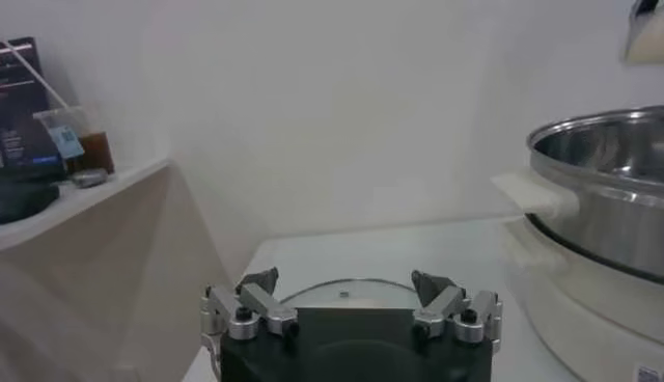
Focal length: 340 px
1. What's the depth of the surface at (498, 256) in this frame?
53.5 centimeters
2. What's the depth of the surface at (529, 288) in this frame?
39.0 centimeters
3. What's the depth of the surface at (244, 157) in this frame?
68.4 centimeters
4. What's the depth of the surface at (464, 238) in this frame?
60.5 centimeters
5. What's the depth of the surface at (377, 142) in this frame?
64.1 centimeters
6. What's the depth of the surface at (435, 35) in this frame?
57.1 centimeters
